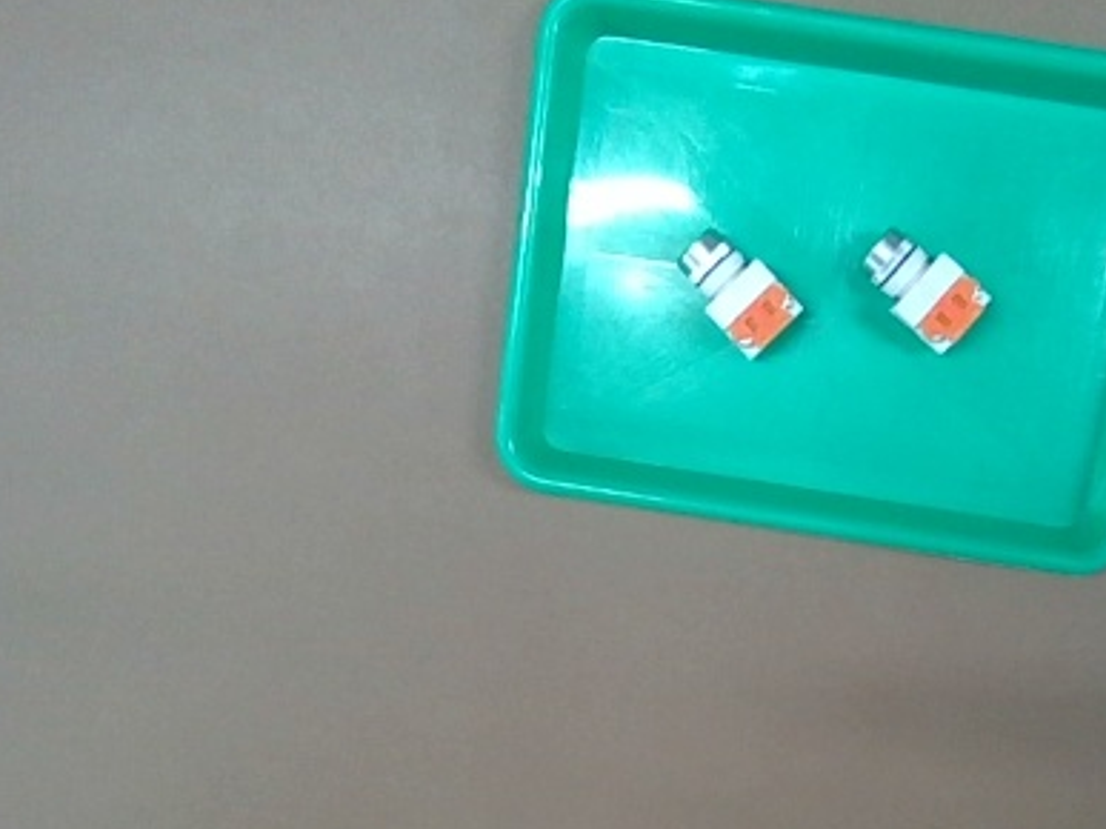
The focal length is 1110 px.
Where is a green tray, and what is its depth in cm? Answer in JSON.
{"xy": [798, 132], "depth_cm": 56.1}
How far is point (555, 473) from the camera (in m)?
0.587
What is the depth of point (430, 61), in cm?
56.1
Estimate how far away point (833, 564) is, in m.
0.609
